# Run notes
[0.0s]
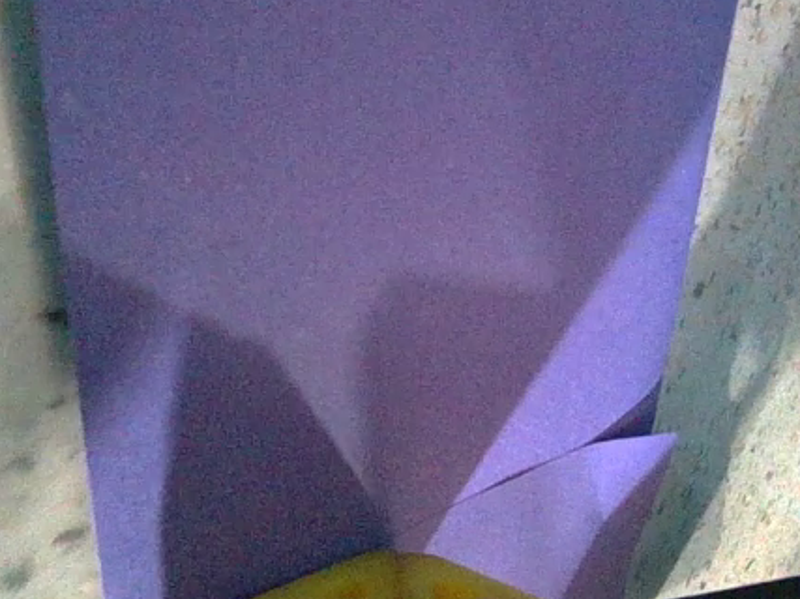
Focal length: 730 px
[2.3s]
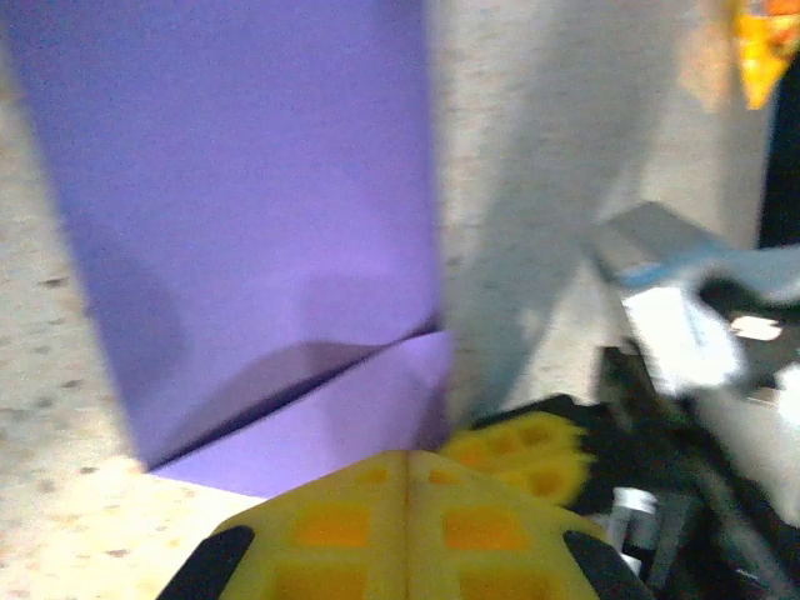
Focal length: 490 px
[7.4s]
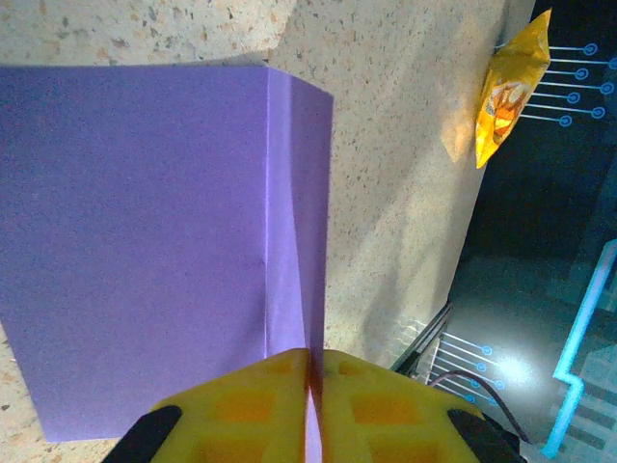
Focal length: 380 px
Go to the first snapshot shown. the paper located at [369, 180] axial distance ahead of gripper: 0.5 centimeters
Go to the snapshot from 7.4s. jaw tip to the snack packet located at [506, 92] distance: 38.8 centimeters
